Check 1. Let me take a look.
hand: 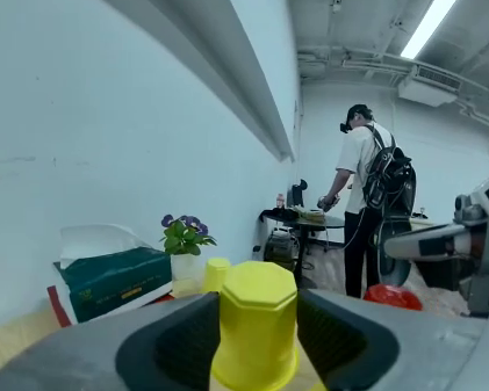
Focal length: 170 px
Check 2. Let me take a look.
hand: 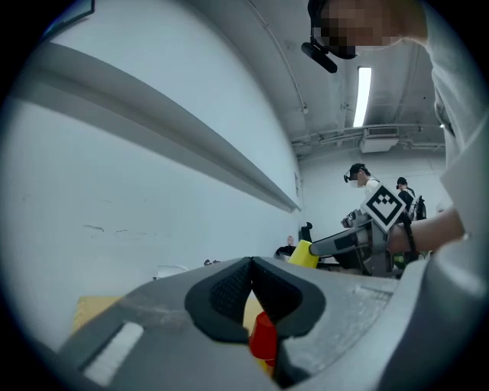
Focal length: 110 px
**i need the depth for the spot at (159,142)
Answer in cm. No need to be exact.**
41 cm

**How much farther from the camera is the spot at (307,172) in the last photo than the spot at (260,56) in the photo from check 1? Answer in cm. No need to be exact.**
238 cm

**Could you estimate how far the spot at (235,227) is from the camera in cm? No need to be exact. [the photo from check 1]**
104 cm

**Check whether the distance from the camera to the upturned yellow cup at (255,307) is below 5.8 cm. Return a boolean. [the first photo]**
false

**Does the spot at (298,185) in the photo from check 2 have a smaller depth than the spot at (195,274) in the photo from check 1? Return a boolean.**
false

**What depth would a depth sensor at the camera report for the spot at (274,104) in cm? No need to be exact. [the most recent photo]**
168 cm

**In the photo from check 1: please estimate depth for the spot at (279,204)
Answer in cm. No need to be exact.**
164 cm

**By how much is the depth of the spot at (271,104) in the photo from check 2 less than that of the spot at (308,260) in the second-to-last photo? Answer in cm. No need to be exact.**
63 cm

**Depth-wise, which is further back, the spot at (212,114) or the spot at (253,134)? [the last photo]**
the spot at (253,134)

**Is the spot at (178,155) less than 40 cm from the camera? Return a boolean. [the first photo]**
false

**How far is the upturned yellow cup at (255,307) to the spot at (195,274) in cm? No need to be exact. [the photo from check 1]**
34 cm

